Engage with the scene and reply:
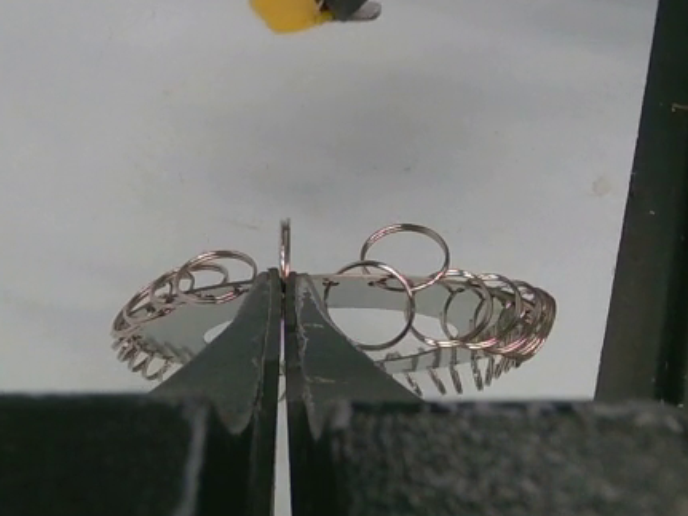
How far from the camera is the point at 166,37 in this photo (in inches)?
18.54

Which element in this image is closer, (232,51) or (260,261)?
(260,261)

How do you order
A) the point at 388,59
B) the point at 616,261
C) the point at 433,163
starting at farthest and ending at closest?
the point at 388,59
the point at 433,163
the point at 616,261

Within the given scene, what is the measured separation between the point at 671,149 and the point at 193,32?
348mm

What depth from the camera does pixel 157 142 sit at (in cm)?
44.0

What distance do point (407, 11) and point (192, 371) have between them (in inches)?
16.86

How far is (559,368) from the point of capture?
0.37m

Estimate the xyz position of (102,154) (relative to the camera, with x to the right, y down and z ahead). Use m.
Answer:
(-0.177, -0.076, 0.441)

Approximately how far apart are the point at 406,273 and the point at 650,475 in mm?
362

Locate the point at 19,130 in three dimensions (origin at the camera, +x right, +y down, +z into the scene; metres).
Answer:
(-0.249, -0.098, 0.454)

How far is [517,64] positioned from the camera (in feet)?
1.44

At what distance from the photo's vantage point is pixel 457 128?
1.398 ft

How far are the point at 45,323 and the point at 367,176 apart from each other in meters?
0.24

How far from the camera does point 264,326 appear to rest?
0.11 meters

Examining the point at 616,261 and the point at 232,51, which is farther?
the point at 232,51

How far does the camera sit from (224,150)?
434 mm

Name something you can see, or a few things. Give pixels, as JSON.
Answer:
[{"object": "keyring", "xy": [476, 305]}, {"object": "yellow key", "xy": [288, 7]}]

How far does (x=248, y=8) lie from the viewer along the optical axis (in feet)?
1.55
